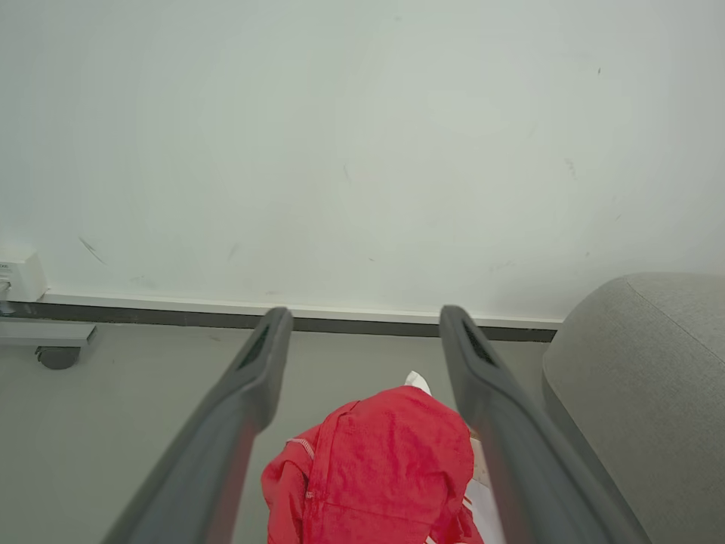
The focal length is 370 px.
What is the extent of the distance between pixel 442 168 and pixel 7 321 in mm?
848

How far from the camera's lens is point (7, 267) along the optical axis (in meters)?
0.648

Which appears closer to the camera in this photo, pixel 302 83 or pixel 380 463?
pixel 380 463

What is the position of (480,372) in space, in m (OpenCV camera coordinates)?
(0.027, 0.023, 0.083)

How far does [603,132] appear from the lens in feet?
2.262

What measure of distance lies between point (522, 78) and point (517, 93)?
0.024m

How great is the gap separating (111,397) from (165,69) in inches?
21.91

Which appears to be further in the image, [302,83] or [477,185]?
[477,185]

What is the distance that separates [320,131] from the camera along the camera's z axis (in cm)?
64.0

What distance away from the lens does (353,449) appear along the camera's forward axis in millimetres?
448

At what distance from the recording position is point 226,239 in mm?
721

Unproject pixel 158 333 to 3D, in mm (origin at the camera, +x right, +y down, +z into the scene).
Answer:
(-438, 132, 777)

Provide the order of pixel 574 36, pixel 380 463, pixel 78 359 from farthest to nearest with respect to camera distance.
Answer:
1. pixel 78 359
2. pixel 574 36
3. pixel 380 463

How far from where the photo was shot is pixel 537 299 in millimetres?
883

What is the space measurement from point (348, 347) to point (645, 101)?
74.6 centimetres

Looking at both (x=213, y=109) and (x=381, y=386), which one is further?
(x=381, y=386)

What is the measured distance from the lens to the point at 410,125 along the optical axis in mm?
651

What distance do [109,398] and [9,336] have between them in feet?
0.681

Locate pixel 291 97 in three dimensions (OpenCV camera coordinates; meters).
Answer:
(-0.115, -0.285, 0.608)

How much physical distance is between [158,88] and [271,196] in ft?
0.791

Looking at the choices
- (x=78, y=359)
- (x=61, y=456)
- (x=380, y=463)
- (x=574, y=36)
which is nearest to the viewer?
(x=380, y=463)

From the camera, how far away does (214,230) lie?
709 mm

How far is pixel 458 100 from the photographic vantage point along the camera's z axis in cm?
63.8
